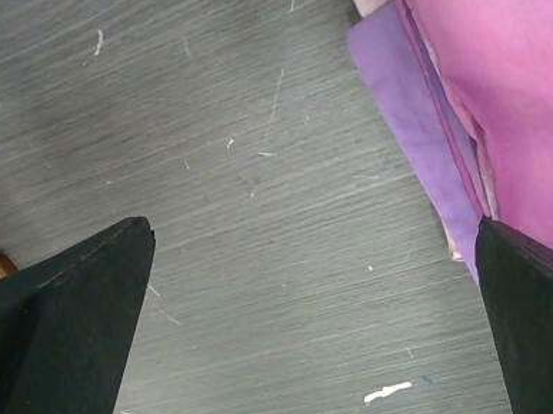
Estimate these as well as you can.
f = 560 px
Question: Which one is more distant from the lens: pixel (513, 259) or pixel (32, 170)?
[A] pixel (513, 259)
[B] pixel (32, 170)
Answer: [B] pixel (32, 170)

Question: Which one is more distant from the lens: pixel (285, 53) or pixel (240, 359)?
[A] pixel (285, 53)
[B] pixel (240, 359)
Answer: [B] pixel (240, 359)

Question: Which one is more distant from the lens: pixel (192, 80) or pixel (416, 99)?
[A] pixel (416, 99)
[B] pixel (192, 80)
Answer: [B] pixel (192, 80)

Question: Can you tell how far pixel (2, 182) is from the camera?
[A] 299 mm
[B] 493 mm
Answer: [A] 299 mm

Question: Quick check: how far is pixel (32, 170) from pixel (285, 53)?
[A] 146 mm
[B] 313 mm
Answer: [A] 146 mm

